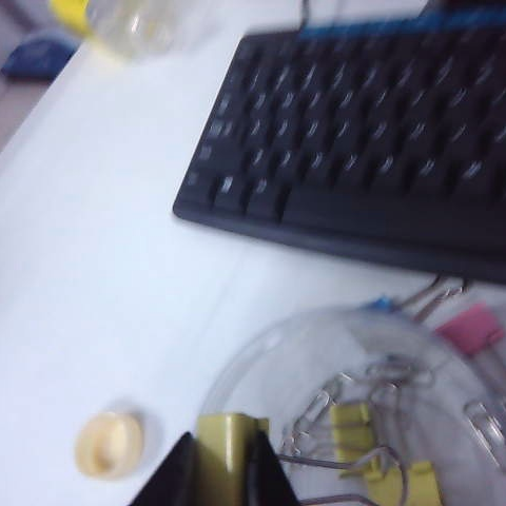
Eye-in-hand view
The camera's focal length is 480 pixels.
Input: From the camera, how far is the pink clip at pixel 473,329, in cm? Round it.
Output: 19 centimeters
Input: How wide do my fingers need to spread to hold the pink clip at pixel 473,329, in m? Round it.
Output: 0.02 meters
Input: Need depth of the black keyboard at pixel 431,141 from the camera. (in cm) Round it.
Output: 23 centimeters
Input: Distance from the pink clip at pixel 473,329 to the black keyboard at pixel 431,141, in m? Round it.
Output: 0.09 meters
